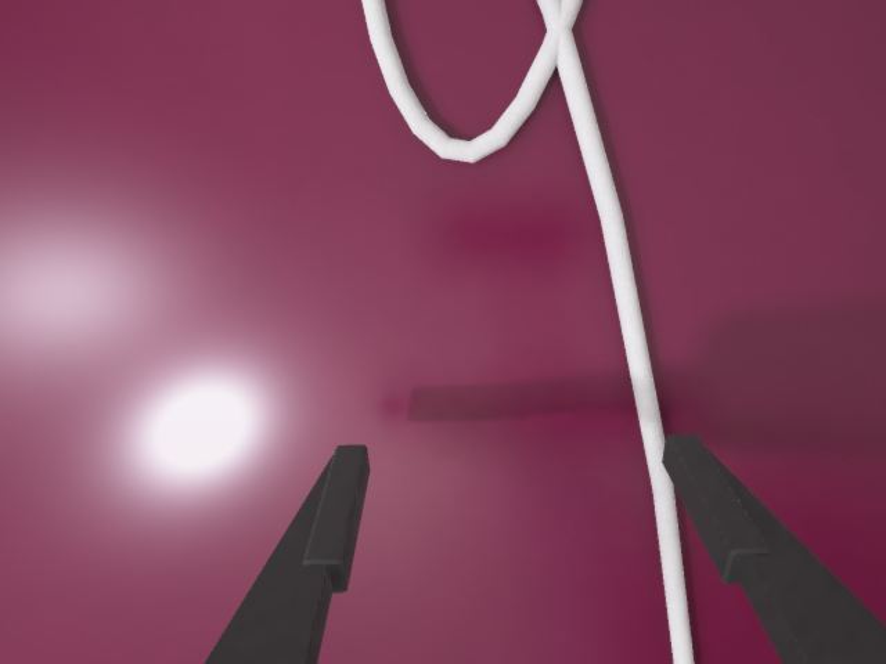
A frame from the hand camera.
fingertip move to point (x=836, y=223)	Right 6.6 centimeters / up 4.2 centimeters / forward 2.2 centimeters.
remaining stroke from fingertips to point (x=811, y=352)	1.4 centimeters.
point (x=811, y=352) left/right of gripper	Right.
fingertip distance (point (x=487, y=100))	7.4 centimeters.
